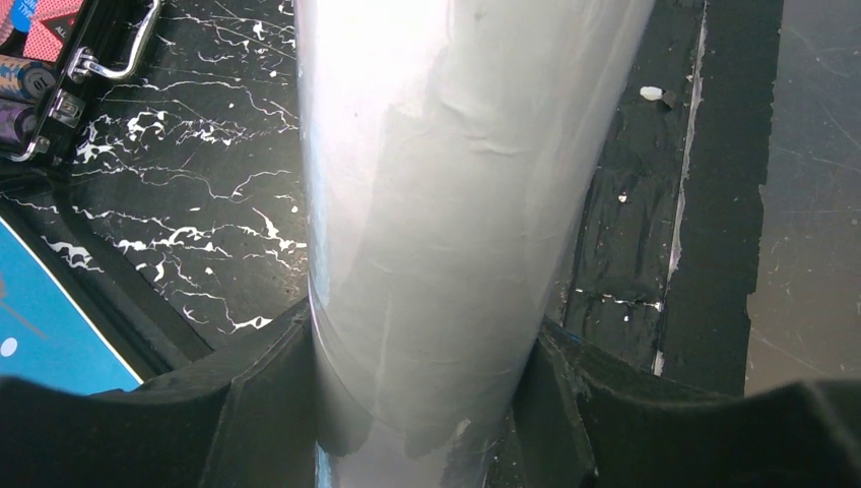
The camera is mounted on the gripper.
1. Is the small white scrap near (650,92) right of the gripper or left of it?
The small white scrap near (650,92) lies to the gripper's right.
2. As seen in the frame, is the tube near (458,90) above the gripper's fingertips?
Yes.
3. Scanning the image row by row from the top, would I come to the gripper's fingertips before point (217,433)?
Yes.
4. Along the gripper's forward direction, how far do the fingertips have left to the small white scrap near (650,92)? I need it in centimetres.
The small white scrap near (650,92) lies ahead of the gripper tips, along the gripper axis, by 23.7 cm.
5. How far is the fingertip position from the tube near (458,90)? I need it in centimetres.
Straight-line range from the fingertips to the tube near (458,90): 9.5 cm.
